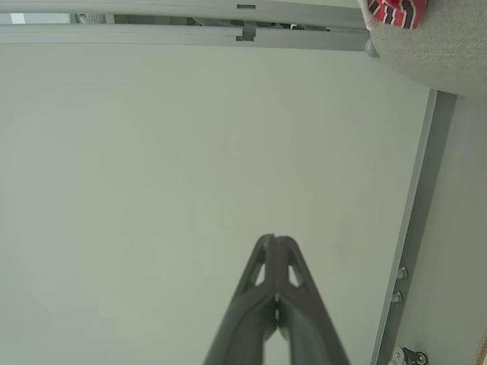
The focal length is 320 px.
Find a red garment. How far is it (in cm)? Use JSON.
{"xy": [397, 0], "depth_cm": 23.2}
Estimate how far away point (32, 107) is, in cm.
64.4
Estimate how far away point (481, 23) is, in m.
0.207
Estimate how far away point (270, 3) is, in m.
0.601
